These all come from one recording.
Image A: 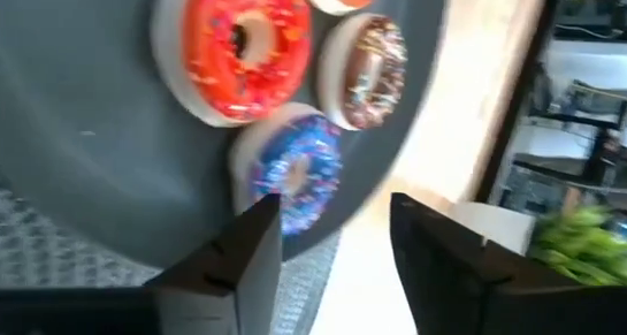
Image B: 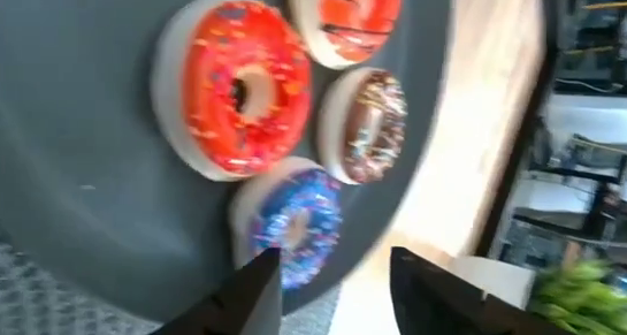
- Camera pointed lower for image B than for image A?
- No.
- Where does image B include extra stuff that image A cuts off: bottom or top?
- Top.
